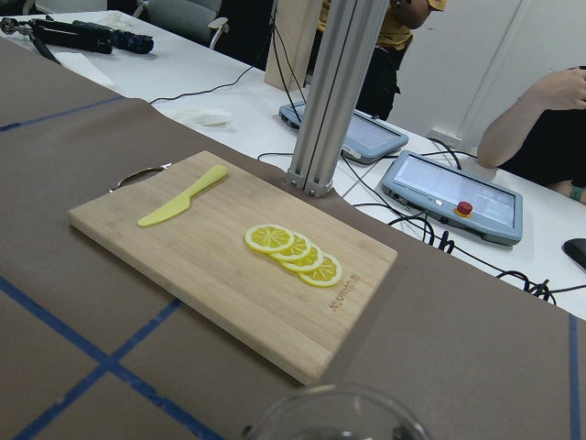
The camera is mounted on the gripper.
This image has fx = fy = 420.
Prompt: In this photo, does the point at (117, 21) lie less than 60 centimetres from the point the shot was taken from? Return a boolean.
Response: False

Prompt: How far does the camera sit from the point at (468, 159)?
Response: Depth: 116.3 centimetres.

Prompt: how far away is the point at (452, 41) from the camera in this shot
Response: The camera is 216.4 centimetres from the point at (452, 41).

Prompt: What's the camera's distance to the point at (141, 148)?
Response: Looks like 65.3 centimetres.

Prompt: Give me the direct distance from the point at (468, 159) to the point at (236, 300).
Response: Estimated: 94.1 centimetres.

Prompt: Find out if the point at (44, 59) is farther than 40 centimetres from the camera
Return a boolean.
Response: True

